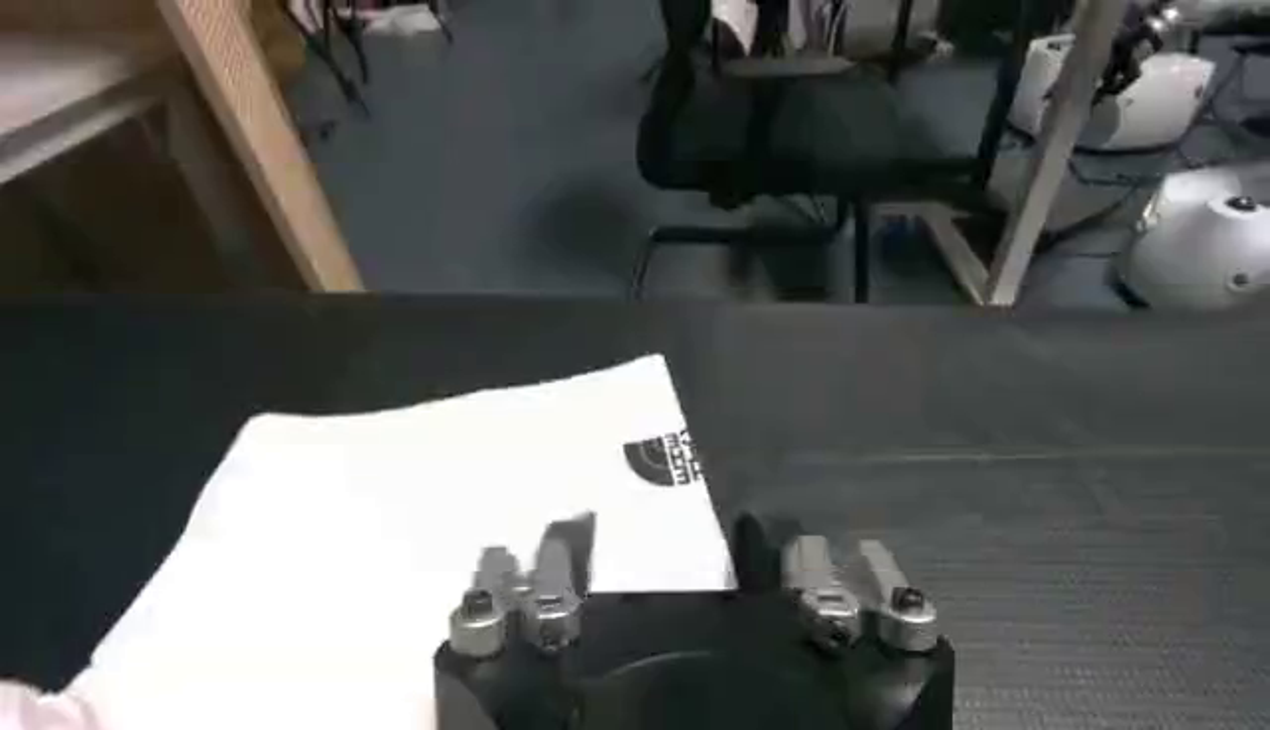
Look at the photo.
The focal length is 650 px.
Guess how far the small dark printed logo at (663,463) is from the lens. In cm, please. 23.5 cm
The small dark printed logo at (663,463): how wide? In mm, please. 23 mm
